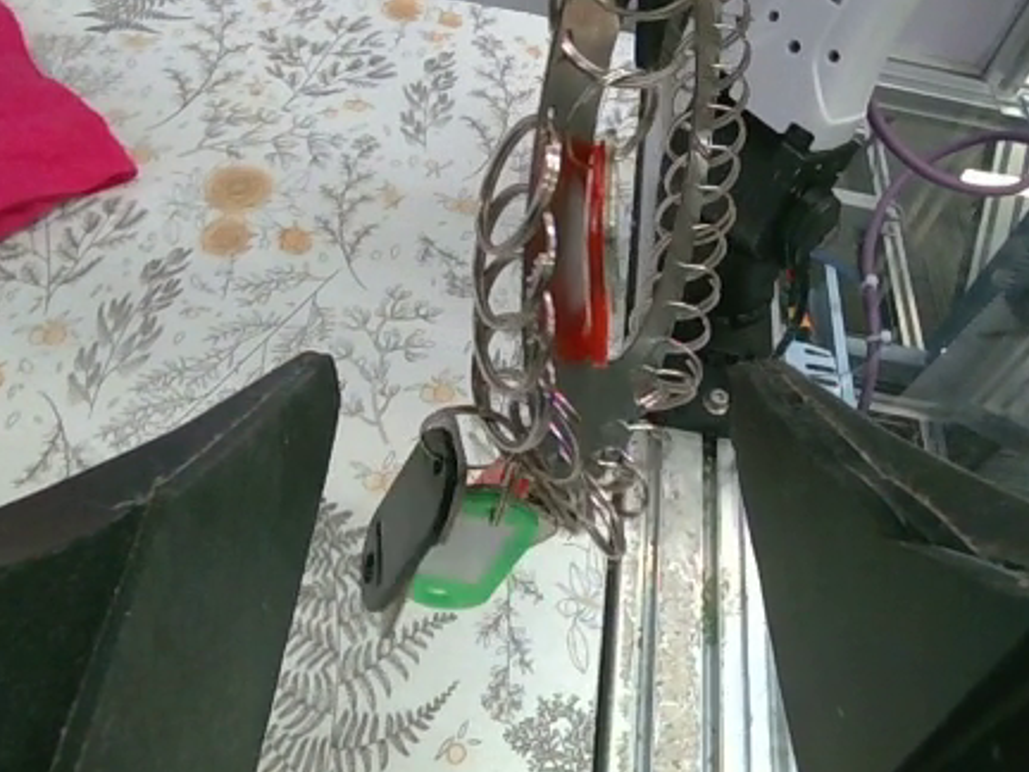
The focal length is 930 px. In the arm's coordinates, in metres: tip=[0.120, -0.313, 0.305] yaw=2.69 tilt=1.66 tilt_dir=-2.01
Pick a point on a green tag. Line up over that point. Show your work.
Green tag: pixel (487, 546)
Where the gripper would land: (528, 388)
Gap right in the picture ≈ -0.001 m
Gap up in the picture ≈ -0.005 m
Picture right, in the arm's axes = (cos(yaw), sin(yaw)) = (cos(2.69), sin(2.69)) = (-0.900, 0.436)
Picture up, in the arm's axes = (-sin(yaw), cos(yaw)) = (-0.436, -0.900)
Move = gap right * picture right + gap up * picture up = -0.001 * (-0.900, 0.436) + (-0.005) * (-0.436, -0.900) = (0.003, 0.004) m
Goal = tip + move = (0.120, -0.313) + (0.003, 0.004) = (0.123, -0.309) m
Distance to move = sqrt(0.003^2 + 0.004^2) = 0.005 m
Lined up before moving (within 0.02 m)? 0.005 < 0.02, so yes
